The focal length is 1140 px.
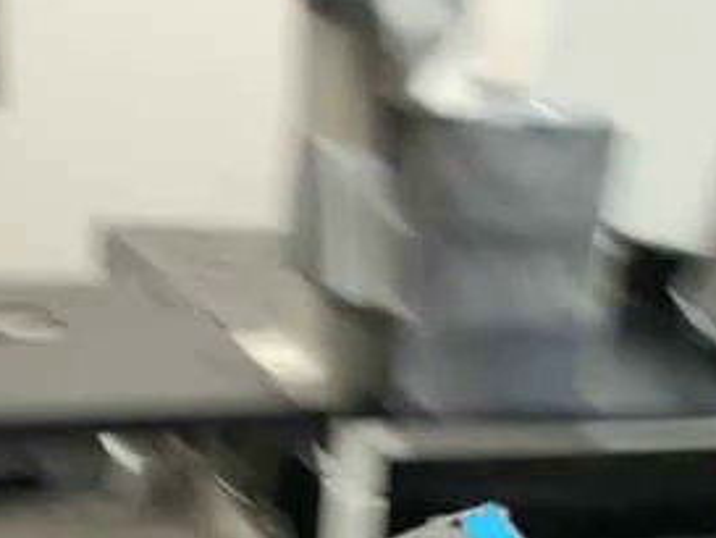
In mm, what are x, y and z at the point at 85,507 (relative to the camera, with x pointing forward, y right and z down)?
(390, -94, 82)

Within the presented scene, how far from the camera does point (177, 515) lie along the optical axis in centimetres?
39.2

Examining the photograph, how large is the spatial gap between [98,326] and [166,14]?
894 mm

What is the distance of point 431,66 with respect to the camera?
1.282ft

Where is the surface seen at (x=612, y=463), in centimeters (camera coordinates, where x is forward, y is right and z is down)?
(43.2, 9.7, 7.4)

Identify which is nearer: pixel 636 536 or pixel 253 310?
pixel 636 536

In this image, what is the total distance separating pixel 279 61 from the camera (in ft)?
4.269

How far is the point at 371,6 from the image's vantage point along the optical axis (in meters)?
0.381

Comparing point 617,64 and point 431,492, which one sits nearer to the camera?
point 431,492

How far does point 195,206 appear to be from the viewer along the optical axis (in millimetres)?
1301

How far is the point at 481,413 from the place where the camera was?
1.421 feet

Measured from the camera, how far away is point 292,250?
1.391 ft

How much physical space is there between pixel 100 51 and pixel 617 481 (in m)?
0.942

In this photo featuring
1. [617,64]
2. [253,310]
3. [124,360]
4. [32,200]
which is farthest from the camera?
[32,200]

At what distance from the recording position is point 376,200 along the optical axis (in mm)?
401

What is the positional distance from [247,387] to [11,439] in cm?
7.4

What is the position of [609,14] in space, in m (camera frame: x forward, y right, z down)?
(0.721, 0.153, -0.154)

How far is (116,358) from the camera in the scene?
37.6 centimetres

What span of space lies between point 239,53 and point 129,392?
38.65 inches

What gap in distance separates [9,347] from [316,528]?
5.43 inches

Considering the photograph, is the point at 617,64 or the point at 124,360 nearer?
the point at 124,360

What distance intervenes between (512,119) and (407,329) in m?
0.081

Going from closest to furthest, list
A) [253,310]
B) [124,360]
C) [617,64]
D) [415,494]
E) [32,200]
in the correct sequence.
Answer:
1. [124,360]
2. [415,494]
3. [253,310]
4. [617,64]
5. [32,200]
